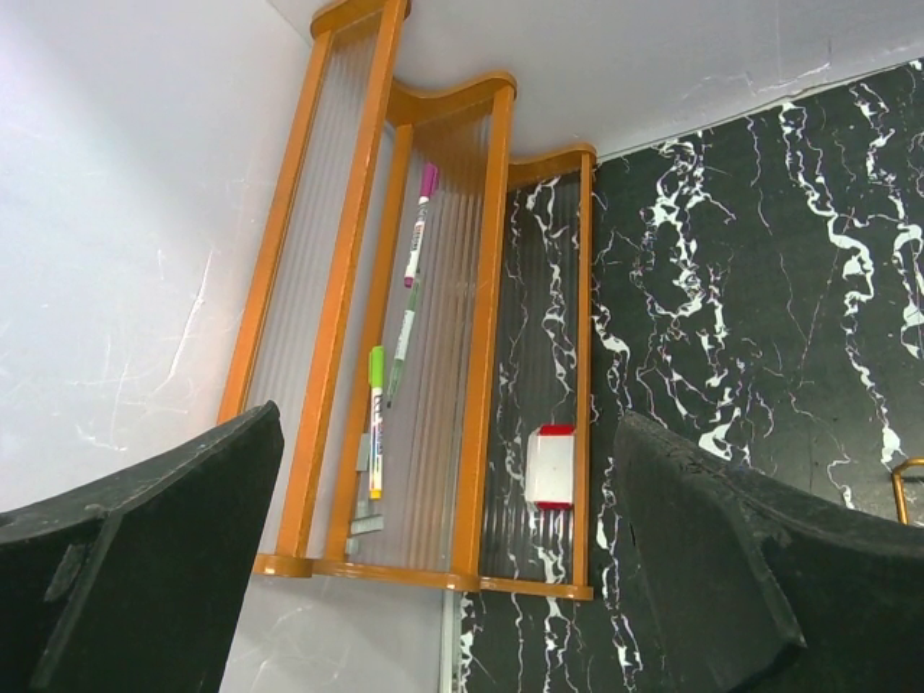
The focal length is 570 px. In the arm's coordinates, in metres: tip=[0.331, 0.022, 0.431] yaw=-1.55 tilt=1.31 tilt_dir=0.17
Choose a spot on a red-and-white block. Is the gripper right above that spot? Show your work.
Red-and-white block: at (550, 451)
Going straight down, the gripper lands at: (680, 539)
Gap right in the picture ≈ -0.106 m
Gap up in the picture ≈ 0.085 m
Picture right, in the arm's axes = (cos(yaw), sin(yaw)) = (cos(-1.55), sin(-1.55)) = (0.021, -1.000)
Picture up, in the arm's axes = (-sin(yaw), cos(yaw)) = (1.000, 0.021)
Move = gap right × picture right + gap up × picture up = -0.106 × (0.021, -1.000) + 0.085 × (1.000, 0.021) = (0.083, 0.108) m
Target = tip + move = (0.331, 0.022) + (0.083, 0.108) = (0.414, 0.130) m
Length of the move = √(0.083² + 0.108²) = 0.136 m
Lined up (within 0.02 m)? 0.136 ≥ 0.02, so no
